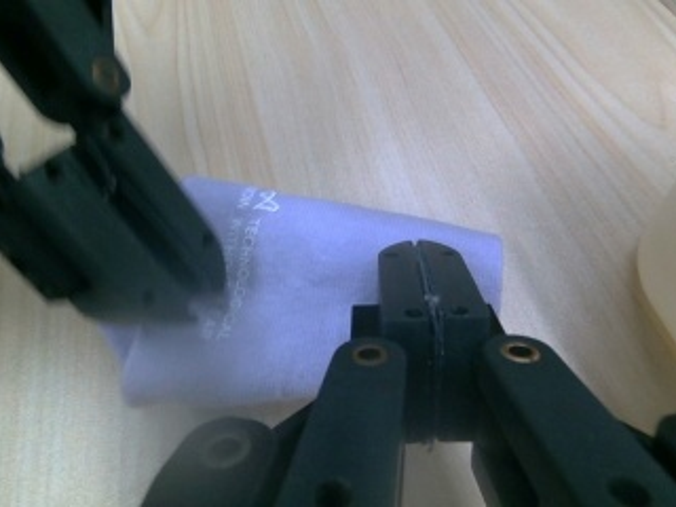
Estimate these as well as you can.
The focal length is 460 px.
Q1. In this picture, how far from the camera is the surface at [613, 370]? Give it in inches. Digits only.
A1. 4

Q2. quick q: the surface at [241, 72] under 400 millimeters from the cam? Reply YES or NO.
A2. YES

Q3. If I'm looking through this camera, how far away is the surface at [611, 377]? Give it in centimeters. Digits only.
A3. 11

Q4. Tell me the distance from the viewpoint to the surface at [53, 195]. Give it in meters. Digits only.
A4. 0.08

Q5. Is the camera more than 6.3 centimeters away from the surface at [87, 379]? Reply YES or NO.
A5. YES

